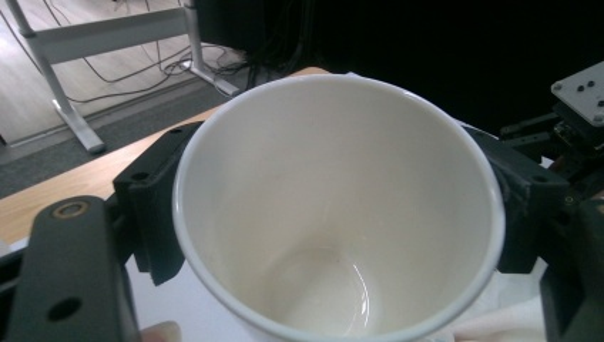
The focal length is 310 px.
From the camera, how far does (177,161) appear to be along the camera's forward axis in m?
0.084

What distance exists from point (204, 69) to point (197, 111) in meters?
0.405

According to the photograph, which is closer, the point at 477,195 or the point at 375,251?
the point at 477,195

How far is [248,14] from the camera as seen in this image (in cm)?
175.5

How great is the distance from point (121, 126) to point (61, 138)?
247mm

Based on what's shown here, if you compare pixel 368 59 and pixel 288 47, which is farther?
pixel 288 47

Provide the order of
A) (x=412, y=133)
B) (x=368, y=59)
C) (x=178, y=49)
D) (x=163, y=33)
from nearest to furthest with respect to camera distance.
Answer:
(x=412, y=133) → (x=368, y=59) → (x=163, y=33) → (x=178, y=49)

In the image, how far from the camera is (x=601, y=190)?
27.0cm

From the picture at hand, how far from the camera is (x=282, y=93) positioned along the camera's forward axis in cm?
10.3

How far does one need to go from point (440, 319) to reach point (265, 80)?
2.011 metres

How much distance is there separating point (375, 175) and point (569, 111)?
24.6 centimetres

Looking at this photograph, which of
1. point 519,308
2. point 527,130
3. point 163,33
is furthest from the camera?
point 163,33

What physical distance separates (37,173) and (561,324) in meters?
1.600

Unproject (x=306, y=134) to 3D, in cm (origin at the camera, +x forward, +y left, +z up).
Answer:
(11.8, -0.3, 1.4)

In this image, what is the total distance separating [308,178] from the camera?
133 mm

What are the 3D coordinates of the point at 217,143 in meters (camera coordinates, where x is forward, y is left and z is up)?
(0.094, 0.025, 0.008)

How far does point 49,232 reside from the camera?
6.2 centimetres

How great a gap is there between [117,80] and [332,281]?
2.063 metres

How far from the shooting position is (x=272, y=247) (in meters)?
0.143

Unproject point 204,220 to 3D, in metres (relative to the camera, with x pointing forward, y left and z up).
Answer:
(0.089, 0.028, -0.014)

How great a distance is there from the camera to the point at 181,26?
1.735 meters

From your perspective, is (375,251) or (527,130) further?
(527,130)

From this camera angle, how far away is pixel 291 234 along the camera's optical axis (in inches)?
5.79
